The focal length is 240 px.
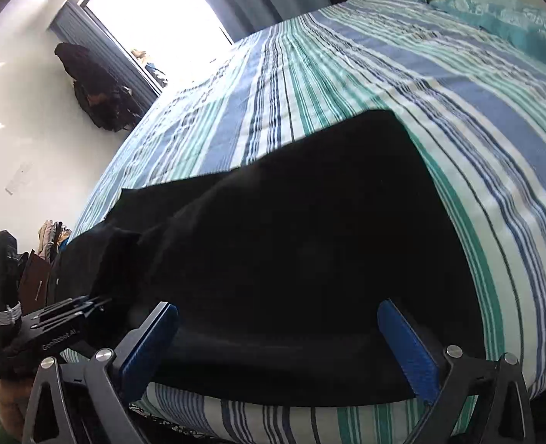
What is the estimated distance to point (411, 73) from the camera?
0.767 feet

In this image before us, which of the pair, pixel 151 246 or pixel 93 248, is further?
pixel 93 248

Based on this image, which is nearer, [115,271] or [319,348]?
[319,348]

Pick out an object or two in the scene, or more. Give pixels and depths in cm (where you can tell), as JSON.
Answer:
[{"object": "wall", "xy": [47, 112]}, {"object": "bright window", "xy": [164, 21]}, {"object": "pants", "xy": [291, 248], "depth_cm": 13.8}]

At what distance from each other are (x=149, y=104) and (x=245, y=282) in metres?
2.840

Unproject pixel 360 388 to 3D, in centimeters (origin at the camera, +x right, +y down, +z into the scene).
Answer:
(4.0, 7.6, 8.4)

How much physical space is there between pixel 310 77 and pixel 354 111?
0.569 ft

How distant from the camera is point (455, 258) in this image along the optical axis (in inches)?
3.82

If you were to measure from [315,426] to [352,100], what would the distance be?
0.298 metres

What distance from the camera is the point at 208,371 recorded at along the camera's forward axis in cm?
11.8

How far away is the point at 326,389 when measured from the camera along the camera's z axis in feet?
0.295

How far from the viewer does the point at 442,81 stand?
194 millimetres

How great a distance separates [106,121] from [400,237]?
8.958ft

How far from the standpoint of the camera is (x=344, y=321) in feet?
0.351

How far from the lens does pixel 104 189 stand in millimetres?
591

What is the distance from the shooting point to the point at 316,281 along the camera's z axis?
4.84 inches

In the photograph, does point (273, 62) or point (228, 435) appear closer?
point (228, 435)

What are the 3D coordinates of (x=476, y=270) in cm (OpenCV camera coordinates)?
(10.7, 2.4, 8.8)
